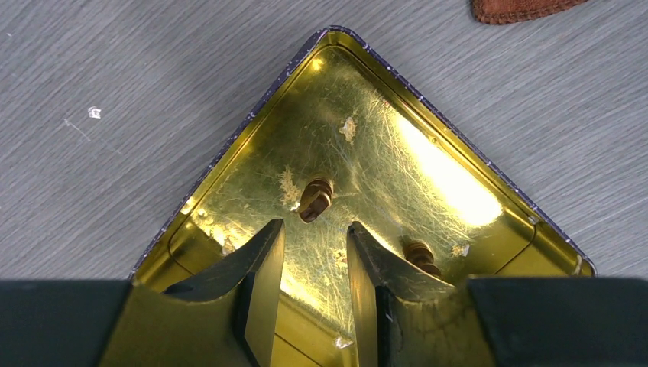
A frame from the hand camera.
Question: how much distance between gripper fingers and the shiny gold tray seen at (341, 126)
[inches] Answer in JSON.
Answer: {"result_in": 2.6}

